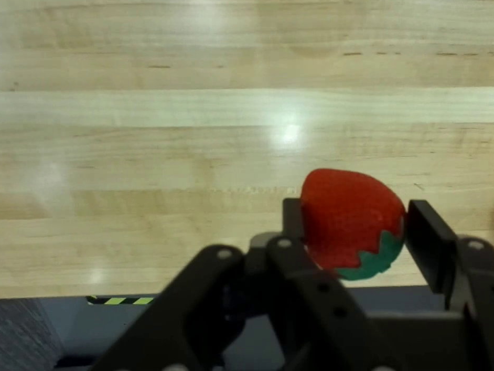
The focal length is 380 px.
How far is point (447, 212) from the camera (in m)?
0.320
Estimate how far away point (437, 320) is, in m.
0.093
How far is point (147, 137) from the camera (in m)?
0.267
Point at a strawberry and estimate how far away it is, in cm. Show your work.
Location: (353, 211)
Edges: (346, 278), (355, 172)
Size in pixels = sqrt((355 - 346)^2 + (278 - 172)^2) = 106 px
Real size: about 4.4 cm
Distance = focal length * real size / size in pixels = 380 * 4.4 / 106 = 15.8 cm
